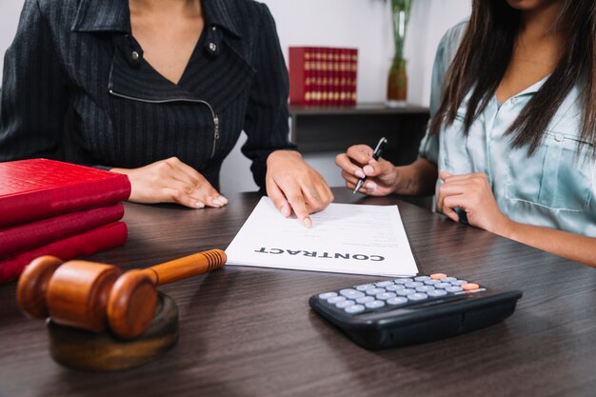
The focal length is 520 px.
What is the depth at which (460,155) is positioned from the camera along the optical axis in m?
1.22

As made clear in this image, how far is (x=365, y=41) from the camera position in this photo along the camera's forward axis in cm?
288

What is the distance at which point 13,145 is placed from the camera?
3.62ft

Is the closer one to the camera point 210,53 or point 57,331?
point 57,331

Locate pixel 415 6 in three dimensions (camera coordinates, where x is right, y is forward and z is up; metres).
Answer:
(0.66, 2.92, 1.08)

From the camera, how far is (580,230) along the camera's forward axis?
39.7 inches

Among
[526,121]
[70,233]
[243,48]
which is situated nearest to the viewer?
[70,233]

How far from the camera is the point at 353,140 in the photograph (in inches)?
109

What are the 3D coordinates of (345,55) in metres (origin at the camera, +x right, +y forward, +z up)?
(0.24, 2.61, 0.72)

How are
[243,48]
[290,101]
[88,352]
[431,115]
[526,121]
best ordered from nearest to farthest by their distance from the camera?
[88,352] → [526,121] → [243,48] → [431,115] → [290,101]

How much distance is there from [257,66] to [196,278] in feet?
2.83

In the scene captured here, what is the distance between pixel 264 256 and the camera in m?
0.65

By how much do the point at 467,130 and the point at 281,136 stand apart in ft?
1.53

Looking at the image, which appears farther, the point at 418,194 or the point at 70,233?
the point at 418,194

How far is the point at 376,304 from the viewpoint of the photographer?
1.53 ft

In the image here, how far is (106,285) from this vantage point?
0.36 m

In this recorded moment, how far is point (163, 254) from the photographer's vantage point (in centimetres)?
66

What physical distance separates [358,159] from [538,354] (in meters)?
0.69

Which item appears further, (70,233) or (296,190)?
(296,190)

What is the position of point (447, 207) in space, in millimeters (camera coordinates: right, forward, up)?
(257, 899, -15)

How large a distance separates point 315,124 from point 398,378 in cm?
228

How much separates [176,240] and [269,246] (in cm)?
13

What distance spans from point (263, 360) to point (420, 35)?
284cm
